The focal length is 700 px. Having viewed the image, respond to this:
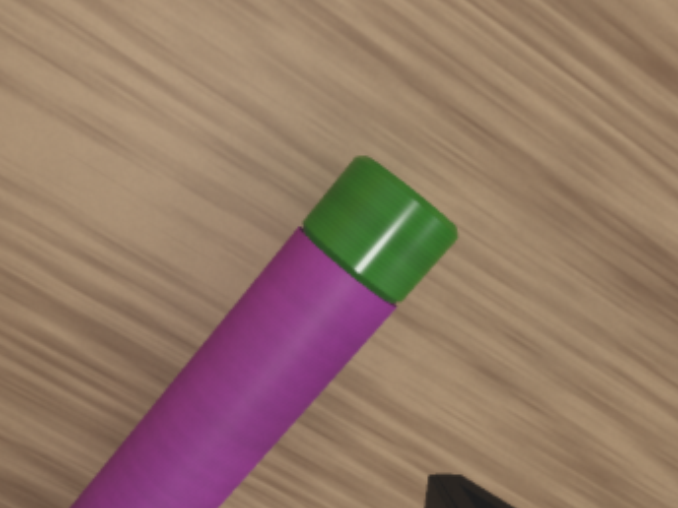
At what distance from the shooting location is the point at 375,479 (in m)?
0.125

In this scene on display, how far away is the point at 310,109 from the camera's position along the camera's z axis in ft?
0.353

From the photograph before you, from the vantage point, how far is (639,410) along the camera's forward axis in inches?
5.16

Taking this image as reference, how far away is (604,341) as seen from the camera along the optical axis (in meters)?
0.126

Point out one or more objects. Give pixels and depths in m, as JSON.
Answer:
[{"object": "marker", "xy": [211, 426], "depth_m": 0.098}]

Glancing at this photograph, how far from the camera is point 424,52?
0.109m

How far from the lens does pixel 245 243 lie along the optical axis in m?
0.111

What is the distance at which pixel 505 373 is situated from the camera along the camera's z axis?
0.125 m

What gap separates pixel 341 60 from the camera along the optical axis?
0.107m
